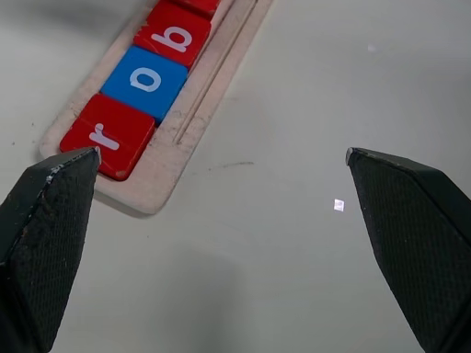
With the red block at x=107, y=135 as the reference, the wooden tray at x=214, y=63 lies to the right in the picture.
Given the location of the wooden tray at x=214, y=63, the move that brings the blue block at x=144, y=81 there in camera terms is 3.3 centimeters right, 1.1 centimeters up and 1.4 centimeters forward.
